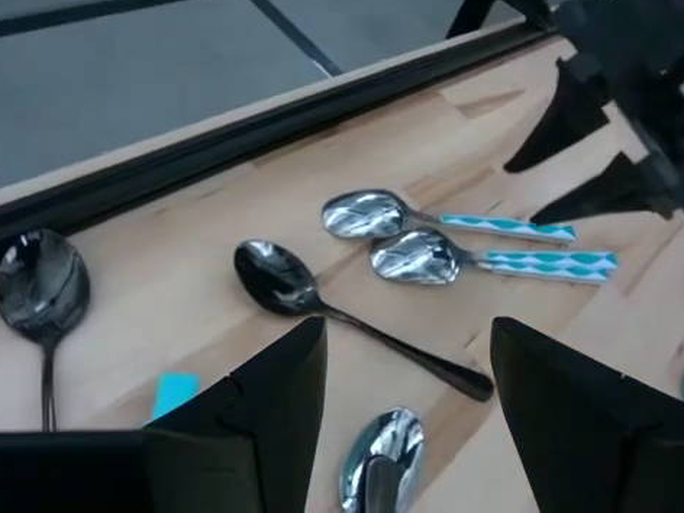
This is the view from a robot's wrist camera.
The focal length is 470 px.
**In the image from the wrist camera, what shift lines the gripper up on the dark rail (cm)? A rough figure will do. Format: JSON Count right and up as positive.**
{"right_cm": -12, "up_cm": 2}

**Is the separation between the shiny silver spoon at (384, 454) and the tool tip below 8cm? Format: JSON**
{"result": false}

**lateral offset of the dark spoon at (297, 287) from the gripper fingers (cm)? A rough figure will do. Format: JSON Positive means right.**
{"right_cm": -5}

**Could you estimate how far the dark rail is from the camera (cm)? A rough figure will do. Format: JSON**
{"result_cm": 29}

**Compute the depth of the dark spoon at (297, 287) in camera coordinates. In cm, please. A rough figure will do. Format: JSON**
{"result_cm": 26}

